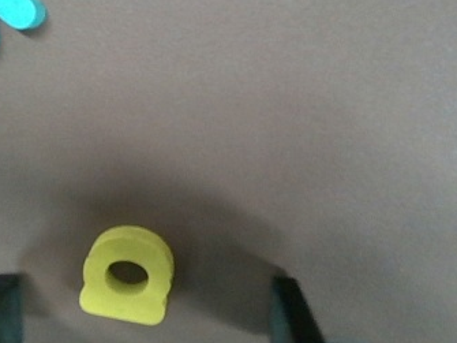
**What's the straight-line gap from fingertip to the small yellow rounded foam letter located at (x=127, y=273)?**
18 mm.

